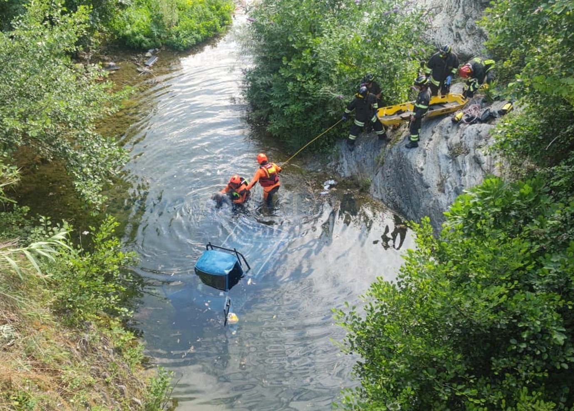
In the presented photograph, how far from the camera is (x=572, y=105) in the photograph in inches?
236

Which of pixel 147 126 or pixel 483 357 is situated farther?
pixel 147 126

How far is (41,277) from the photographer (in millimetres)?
6762

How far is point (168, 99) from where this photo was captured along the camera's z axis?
16.5 meters

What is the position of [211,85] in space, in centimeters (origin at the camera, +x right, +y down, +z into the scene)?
(-313, -496, 1761)

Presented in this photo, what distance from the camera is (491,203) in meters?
5.69

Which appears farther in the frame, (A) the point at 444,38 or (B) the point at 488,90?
(A) the point at 444,38

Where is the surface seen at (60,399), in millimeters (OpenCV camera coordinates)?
(-3017, 2584, 5652)

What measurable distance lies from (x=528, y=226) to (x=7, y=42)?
32.5ft

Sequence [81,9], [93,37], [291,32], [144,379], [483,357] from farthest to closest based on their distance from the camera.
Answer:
[93,37]
[291,32]
[81,9]
[144,379]
[483,357]

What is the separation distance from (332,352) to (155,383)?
3.20 m

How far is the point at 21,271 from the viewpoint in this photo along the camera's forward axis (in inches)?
265

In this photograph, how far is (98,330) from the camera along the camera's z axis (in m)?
7.52

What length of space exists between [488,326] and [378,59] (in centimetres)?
868

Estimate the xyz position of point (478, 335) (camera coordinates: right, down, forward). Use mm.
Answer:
(2299, 1554, 5094)

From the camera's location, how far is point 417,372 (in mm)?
5176

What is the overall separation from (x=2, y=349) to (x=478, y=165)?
30.2 ft

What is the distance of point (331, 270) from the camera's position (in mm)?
9523

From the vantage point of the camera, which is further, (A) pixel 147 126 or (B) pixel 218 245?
(A) pixel 147 126

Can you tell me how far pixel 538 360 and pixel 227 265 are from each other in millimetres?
5692

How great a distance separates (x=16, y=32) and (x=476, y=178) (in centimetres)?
1016

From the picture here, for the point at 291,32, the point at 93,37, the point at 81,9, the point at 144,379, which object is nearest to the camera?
the point at 144,379

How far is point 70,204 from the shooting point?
11203 mm
